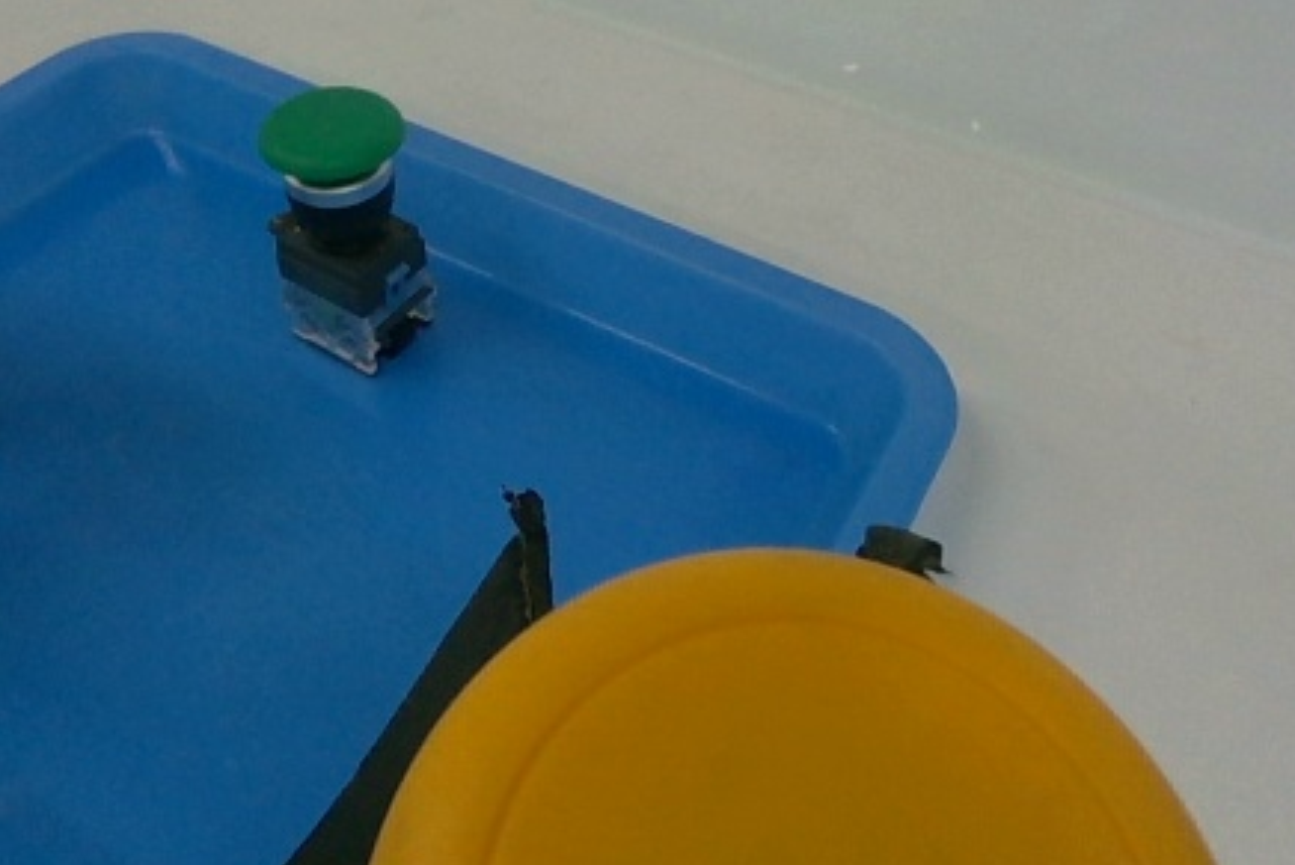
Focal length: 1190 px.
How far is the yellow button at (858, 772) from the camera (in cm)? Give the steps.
Actual size ≈ 4.4 cm
Edges: (408, 772), (1159, 772)
Size in the image = 1159 − 408 = 751 px
Depth = focal length × actual size / size in the image = 1190 × 4.4 / 751 = 7.0 cm
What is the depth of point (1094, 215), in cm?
41.9
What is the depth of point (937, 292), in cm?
38.4
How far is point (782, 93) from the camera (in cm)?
47.4
